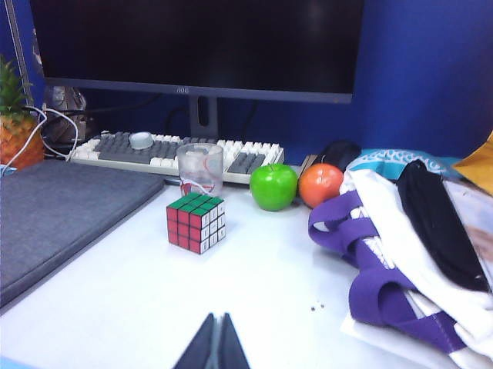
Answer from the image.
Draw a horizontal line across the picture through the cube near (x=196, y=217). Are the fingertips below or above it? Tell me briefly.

The fingertips appear below the cube near (x=196, y=217) in the picture.

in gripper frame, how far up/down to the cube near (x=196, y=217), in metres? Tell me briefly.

It's 0.183 metres down.

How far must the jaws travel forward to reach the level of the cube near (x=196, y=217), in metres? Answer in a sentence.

The approach-axis offset between the TCP and the cube near (x=196, y=217) is 0.287 metres.

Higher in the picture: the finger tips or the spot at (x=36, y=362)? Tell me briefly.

The finger tips are higher in the picture.

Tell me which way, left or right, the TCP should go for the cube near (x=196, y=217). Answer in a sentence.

Relative to my fingers, the cube near (x=196, y=217) is on my left.

